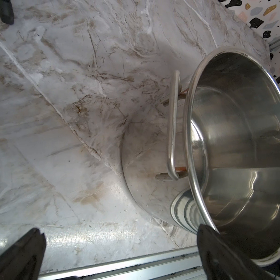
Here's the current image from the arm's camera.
From the wrist camera, does the pot at 239,121 show up left or right of the gripper?
right
tcp to the pot at 239,121 along the approach axis, how far
In cm, please.
22.9
